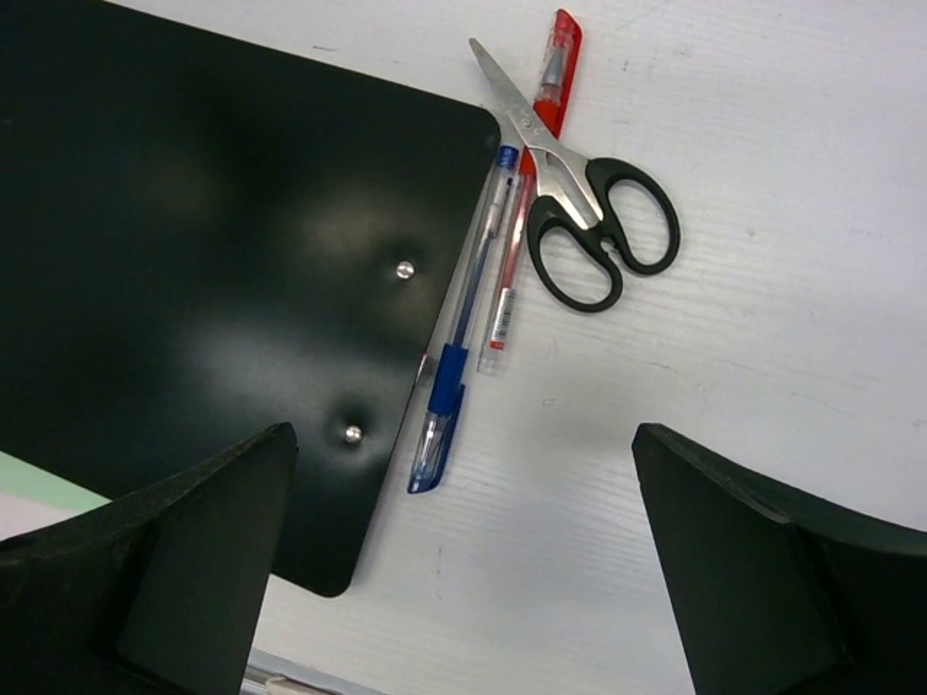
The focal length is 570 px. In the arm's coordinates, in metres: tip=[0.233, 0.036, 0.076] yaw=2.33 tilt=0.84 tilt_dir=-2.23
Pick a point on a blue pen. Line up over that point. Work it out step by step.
Blue pen: at (445, 401)
Spot straight below the gripper: (500, 404)
Gap right in the image ≈ -0.022 m
Gap up in the image ≈ 0.002 m
Image right, in the arm's axes = (cos(yaw), sin(yaw)) = (cos(2.33), sin(2.33)) = (-0.688, 0.725)
Image up, in the arm's axes = (-sin(yaw), cos(yaw)) = (-0.725, -0.688)
Move = gap right * image right + gap up * image up = -0.022 * (-0.688, 0.725) + 0.002 * (-0.725, -0.688) = (0.014, -0.017) m
New position = tip + move = (0.233, 0.036) + (0.014, -0.017) = (0.247, 0.019) m
Distance to move = sqrt(0.014^2 + (-0.017)^2) = 0.022 m
Lined up to begin with (within 0.02 m)? 0.022 >= 0.02, so no
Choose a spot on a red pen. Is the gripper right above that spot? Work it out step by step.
Red pen: at (552, 100)
Spot straight below the gripper: (500, 404)
Gap right in the image ≈ 0.023 m
Gap up in the image ≈ 0.122 m
Image right, in the arm's axes = (cos(yaw), sin(yaw)) = (cos(2.33), sin(2.33)) = (-0.688, 0.725)
Image up, in the arm's axes = (-sin(yaw), cos(yaw)) = (-0.725, -0.688)
Move = gap right * image right + gap up * image up = 0.023 * (-0.688, 0.725) + 0.122 * (-0.725, -0.688) = (-0.104, -0.067) m
New position = tip + move = (0.233, 0.036) + (-0.104, -0.067) = (0.129, -0.031) m
Distance to move = sqrt((-0.104)^2 + (-0.067)^2) = 0.124 m
Lined up (within 0.02 m)? 0.124 >= 0.02, so no
